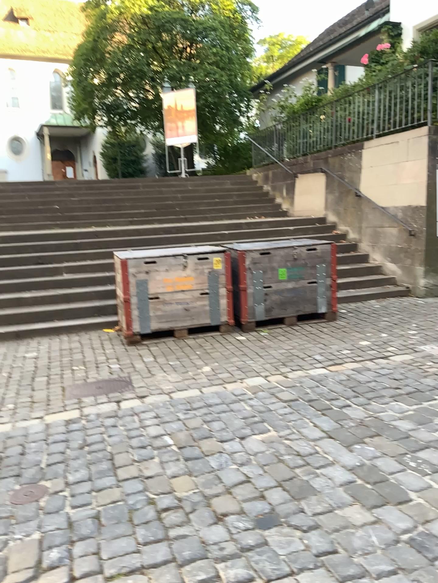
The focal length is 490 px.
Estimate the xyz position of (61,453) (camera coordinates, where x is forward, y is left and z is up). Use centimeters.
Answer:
(283, 91, -98)

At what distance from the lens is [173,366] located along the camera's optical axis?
14.0 feet

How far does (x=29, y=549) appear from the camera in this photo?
200 centimetres

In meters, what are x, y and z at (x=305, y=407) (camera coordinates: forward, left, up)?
(3.28, -0.59, -0.83)

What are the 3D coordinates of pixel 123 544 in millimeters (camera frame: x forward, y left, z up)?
(2008, 392, -1075)

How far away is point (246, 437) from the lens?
2912 mm

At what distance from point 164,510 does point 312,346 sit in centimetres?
283

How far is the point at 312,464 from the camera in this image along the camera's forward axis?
2.55m

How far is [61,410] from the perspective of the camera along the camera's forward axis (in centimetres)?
346

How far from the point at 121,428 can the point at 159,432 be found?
276 mm

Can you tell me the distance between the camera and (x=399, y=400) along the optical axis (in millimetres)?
3305

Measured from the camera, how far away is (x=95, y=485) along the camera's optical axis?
2.46 meters

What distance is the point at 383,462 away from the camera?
2506mm

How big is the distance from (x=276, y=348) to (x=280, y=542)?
112 inches

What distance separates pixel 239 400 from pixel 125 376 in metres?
1.13

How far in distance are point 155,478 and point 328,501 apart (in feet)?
2.87

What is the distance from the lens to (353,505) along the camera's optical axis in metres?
2.16
